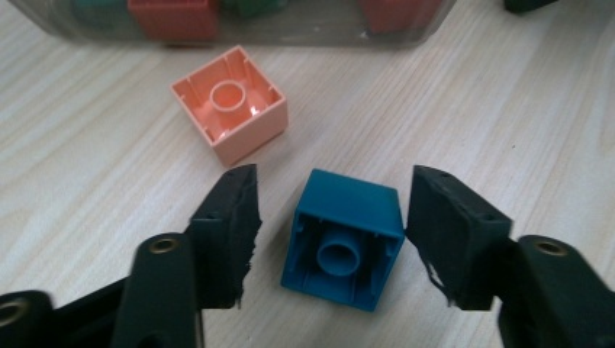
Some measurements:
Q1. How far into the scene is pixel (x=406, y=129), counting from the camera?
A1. 136 mm

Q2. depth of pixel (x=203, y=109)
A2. 121 mm

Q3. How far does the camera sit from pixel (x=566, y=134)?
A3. 136 mm

